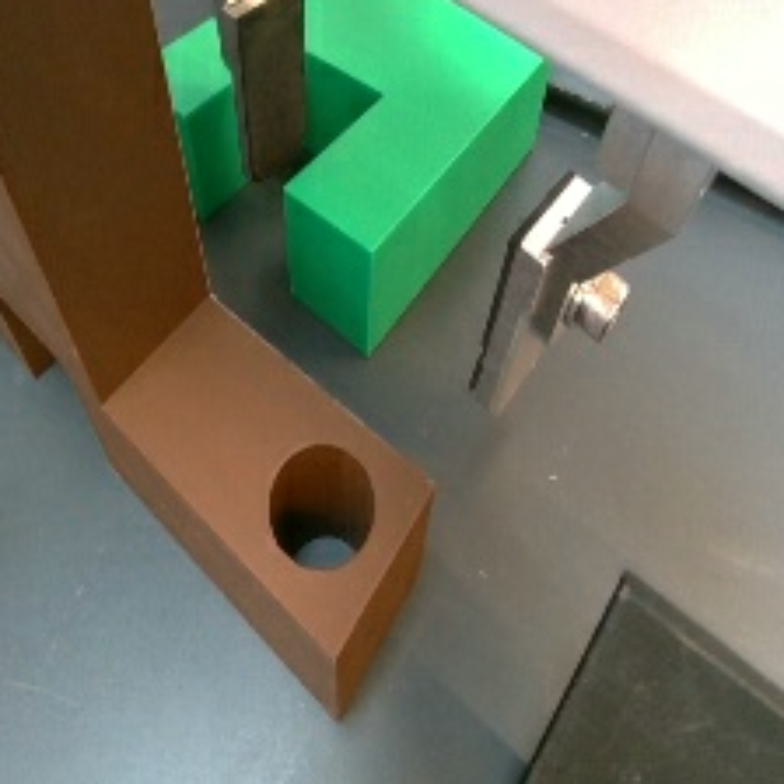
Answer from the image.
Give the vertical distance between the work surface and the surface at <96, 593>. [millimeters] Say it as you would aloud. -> zero millimetres
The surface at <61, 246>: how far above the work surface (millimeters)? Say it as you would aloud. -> fifty-nine millimetres
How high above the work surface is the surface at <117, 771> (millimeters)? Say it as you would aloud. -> zero millimetres
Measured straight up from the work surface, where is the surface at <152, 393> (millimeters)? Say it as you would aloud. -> thirty millimetres
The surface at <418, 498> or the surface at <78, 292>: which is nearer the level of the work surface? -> the surface at <418, 498>
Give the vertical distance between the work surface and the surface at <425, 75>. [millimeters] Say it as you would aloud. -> twenty-nine millimetres
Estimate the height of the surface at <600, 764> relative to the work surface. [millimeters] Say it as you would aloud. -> twenty-two millimetres
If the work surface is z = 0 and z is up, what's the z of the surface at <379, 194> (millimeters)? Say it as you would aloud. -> thirty millimetres
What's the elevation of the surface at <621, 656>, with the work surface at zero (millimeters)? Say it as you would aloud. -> thirty-three millimetres
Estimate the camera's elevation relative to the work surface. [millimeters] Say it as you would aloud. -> one hundred nineteen millimetres
